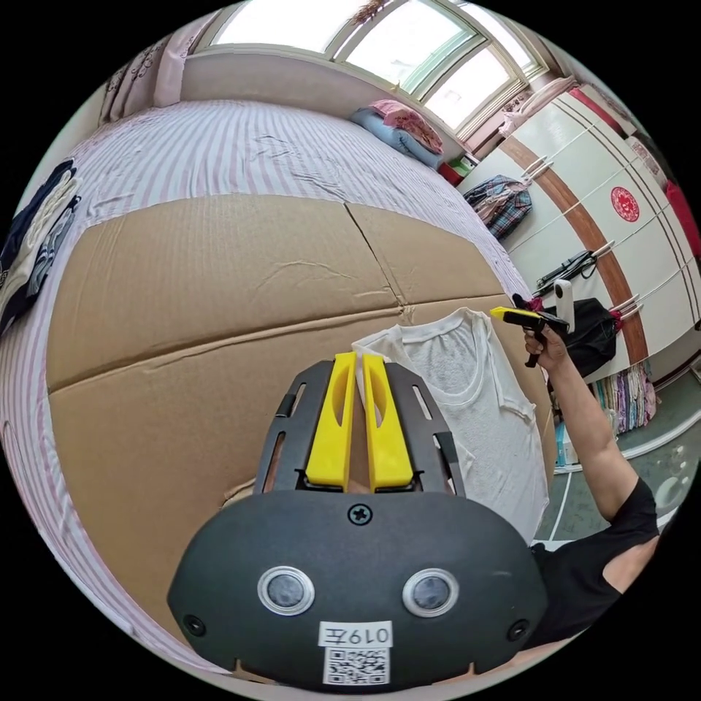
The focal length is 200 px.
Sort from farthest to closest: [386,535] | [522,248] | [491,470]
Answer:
[522,248] > [491,470] > [386,535]

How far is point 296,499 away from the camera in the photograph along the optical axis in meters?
0.049

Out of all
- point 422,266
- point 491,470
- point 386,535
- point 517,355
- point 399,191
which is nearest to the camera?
point 386,535

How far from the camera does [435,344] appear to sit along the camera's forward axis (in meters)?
0.374

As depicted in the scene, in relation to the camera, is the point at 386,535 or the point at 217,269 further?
the point at 217,269

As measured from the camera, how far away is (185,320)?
19.7 centimetres

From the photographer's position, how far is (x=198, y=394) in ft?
0.600

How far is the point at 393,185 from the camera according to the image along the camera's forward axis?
0.711 metres

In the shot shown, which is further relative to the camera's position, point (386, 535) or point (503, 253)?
point (503, 253)

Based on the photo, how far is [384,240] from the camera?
0.431 m

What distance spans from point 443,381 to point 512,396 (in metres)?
0.315

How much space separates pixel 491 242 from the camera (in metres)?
1.152

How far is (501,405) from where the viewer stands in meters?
0.421

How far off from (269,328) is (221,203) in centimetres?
27.8

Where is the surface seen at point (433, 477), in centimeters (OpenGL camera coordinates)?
(2.8, -4.2, -6.1)

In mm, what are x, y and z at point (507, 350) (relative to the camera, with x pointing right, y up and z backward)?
(513, 17, -571)

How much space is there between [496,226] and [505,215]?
6.90 inches

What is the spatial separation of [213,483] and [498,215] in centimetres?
279.2

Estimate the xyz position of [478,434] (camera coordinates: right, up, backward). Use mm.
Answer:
(251, -157, -350)

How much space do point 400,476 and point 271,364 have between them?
0.678 ft

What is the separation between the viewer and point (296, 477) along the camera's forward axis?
61mm

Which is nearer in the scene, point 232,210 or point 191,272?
point 191,272

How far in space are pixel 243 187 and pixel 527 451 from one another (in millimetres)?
1022
